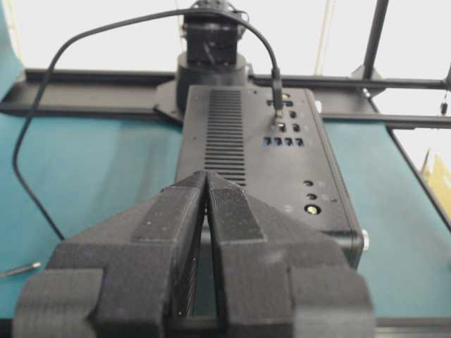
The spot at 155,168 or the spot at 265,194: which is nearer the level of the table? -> the spot at 155,168
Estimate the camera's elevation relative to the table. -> roughly 388mm
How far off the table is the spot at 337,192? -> roughly 201mm
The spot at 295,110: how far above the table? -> roughly 200mm
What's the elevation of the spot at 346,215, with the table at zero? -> roughly 201mm
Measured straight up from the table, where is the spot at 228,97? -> roughly 200mm
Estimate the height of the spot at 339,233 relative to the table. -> roughly 199mm
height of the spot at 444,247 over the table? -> roughly 0mm
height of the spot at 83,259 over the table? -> roughly 337mm
